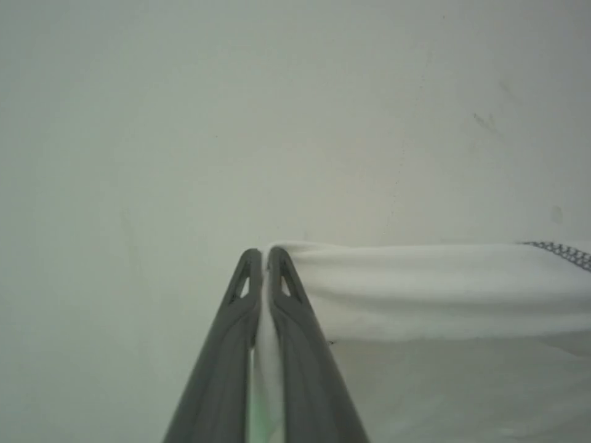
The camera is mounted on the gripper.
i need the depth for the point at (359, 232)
8.8 inches.
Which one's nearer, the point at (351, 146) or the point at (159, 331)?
The point at (351, 146).
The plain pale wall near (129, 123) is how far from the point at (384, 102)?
7.5 inches.
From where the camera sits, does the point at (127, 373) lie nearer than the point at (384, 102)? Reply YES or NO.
NO.
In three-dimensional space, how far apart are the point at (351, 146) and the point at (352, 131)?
0.4 inches.
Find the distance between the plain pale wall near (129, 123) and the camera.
8.7 inches.
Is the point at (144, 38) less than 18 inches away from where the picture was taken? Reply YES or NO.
YES.
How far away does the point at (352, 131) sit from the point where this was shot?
8.1 inches.
